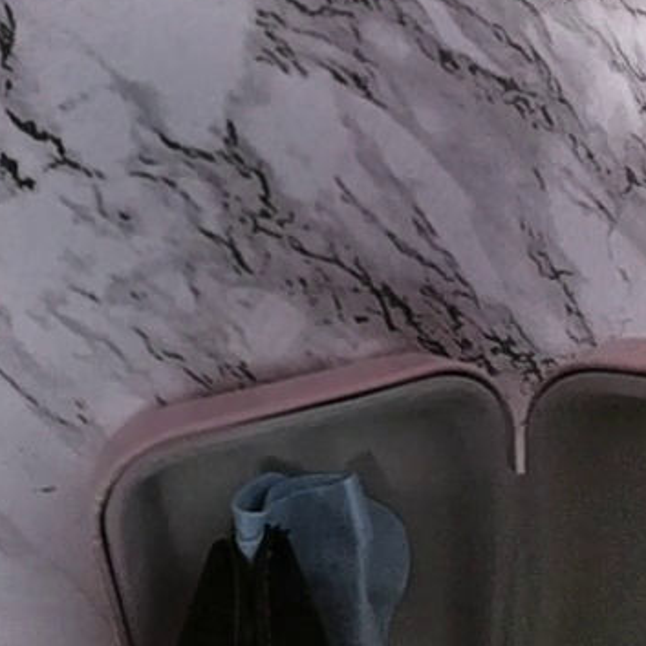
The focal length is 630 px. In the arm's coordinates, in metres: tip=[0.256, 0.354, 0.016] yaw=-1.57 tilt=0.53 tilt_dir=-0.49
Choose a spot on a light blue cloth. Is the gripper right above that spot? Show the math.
Light blue cloth: pixel (352, 548)
Where the gripper would land: (239, 552)
Offset right in the image ≈ 0.016 m
Offset up in the image ≈ 0.004 m
Image right, in the arm's axes = (cos(yaw), sin(yaw)) = (cos(-1.57), sin(-1.57)) = (0.001, -1.000)
Image up, in the arm's axes = (-sin(yaw), cos(yaw)) = (1.000, 0.001)
Move = offset right * image right + offset up * image up = 0.016 * (0.001, -1.000) + 0.004 * (1.000, 0.001) = (0.004, -0.016) m
New position = tip + move = (0.256, 0.354) + (0.004, -0.016) = (0.260, 0.338) m
Length of the move = sqrt(0.004^2 + (-0.016)^2) = 0.016 m
Lined up (within 0.02 m)? 0.016 < 0.02, so yes
